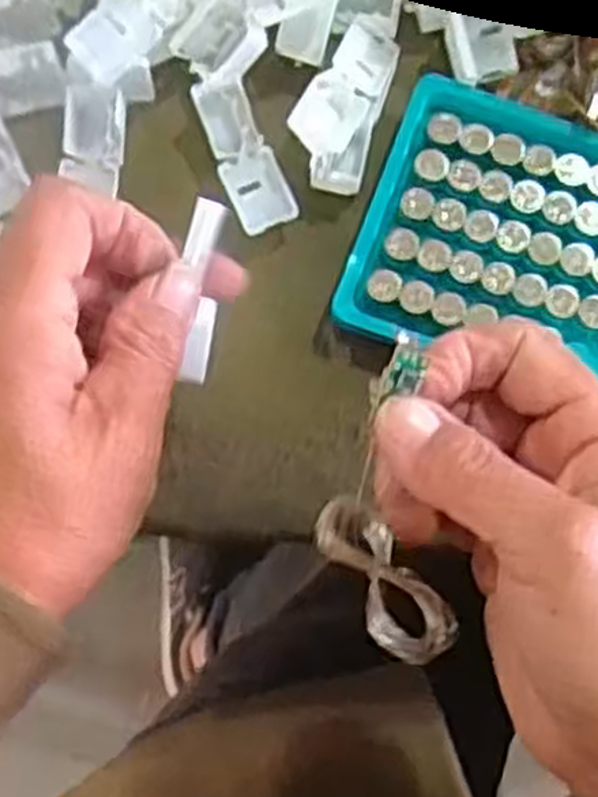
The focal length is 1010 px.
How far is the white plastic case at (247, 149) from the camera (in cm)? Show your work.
Edge pixels: (205, 79), (274, 227)
True size ≈ 5.6 cm
Size in the image = sqrt((274 - 205)^2 + (227 - 79)^2) = 163 px
Depth = focal length * true size / size in the image = 1010 * 5.6 / 163 = 34.7 cm
